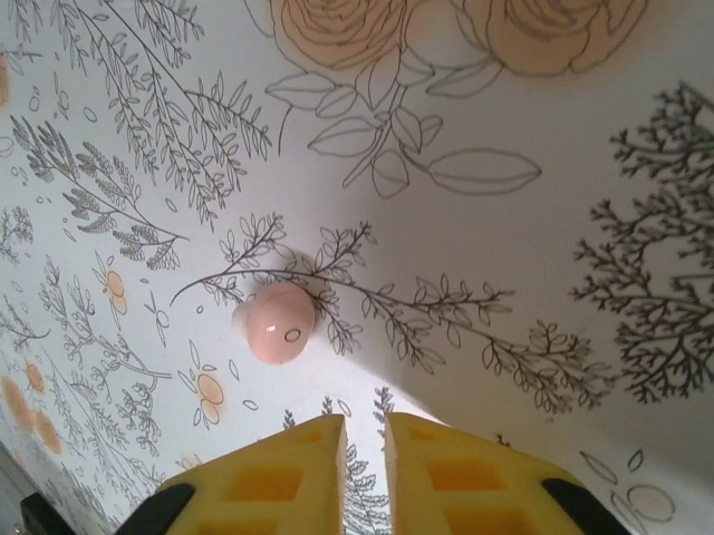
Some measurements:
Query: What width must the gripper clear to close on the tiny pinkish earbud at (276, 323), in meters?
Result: about 0.020 m
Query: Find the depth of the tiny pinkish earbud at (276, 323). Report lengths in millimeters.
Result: about 106 mm
